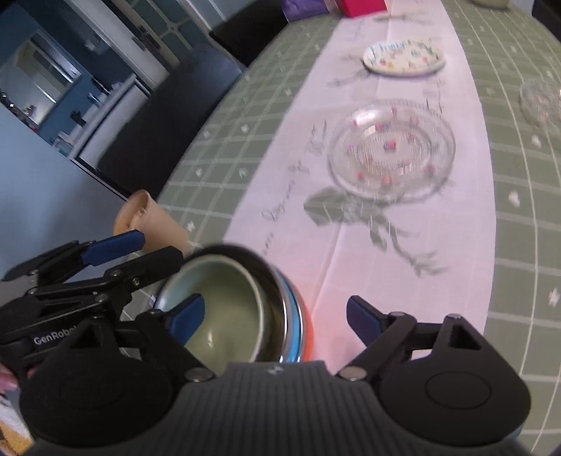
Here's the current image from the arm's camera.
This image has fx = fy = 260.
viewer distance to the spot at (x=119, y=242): 18.5 centimetres
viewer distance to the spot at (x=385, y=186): 24.9 centimetres
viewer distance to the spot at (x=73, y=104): 141.5 centimetres
